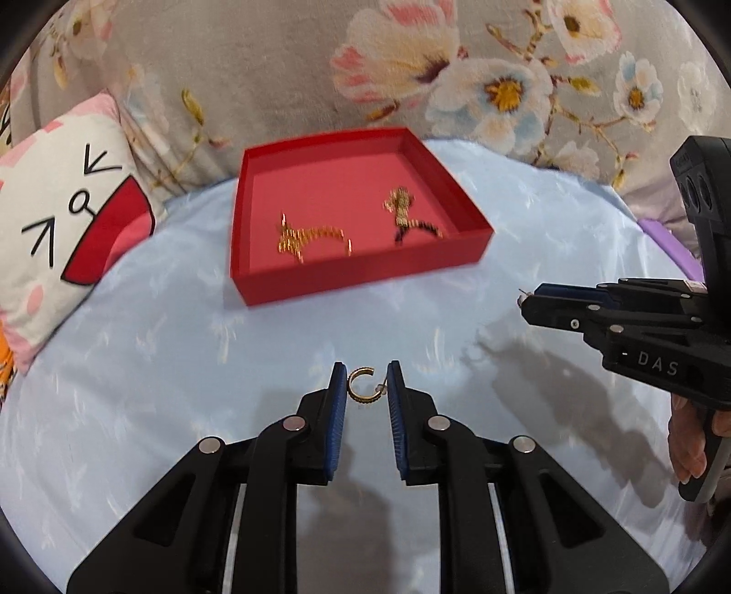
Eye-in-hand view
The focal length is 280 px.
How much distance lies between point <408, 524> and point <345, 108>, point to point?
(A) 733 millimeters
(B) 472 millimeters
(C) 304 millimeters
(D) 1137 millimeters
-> (B) 472 millimeters
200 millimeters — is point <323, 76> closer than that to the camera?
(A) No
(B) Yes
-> (A) No
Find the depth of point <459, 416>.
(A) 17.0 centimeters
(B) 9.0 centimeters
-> (A) 17.0 centimeters
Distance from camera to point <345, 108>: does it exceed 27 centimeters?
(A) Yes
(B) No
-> (A) Yes
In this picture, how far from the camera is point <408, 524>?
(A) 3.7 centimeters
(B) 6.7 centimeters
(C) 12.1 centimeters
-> (C) 12.1 centimeters
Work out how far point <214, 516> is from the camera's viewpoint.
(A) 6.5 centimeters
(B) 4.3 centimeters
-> (B) 4.3 centimeters
